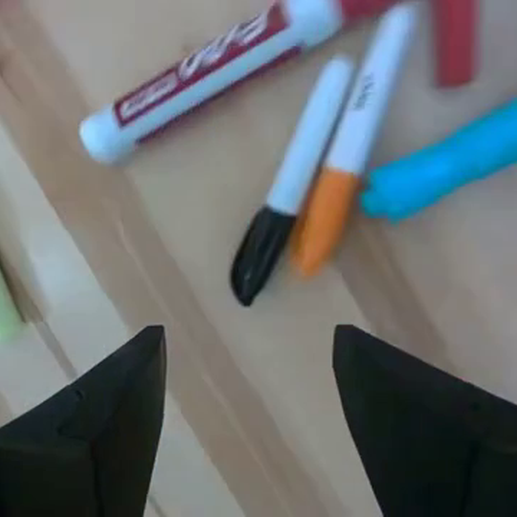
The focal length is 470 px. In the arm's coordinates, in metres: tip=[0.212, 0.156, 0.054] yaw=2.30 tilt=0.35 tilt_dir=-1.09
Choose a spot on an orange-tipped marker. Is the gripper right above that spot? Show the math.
Orange-tipped marker: at (319, 201)
Going straight down, the gripper lands at: (294, 264)
Gap right in the picture ≈ 0.008 m
Gap up in the picture ≈ 0.025 m
Picture right, in the arm's axes = (cos(yaw), sin(yaw)) = (cos(2.30), sin(2.30)) = (-0.666, 0.746)
Picture up, in the arm's axes = (-sin(yaw), cos(yaw)) = (-0.746, -0.666)
Move = gap right × picture right + gap up × picture up = 0.008 × (-0.666, 0.746) + 0.025 × (-0.746, -0.666) = (-0.024, -0.011) m
Goal = tip + move = (0.212, 0.156) + (-0.024, -0.011) = (0.188, 0.145) m
Distance to move = √((-0.024)² + (-0.011)²) = 0.026 m
Lined up (within 0.02 m)? 0.026 ≥ 0.02, so no
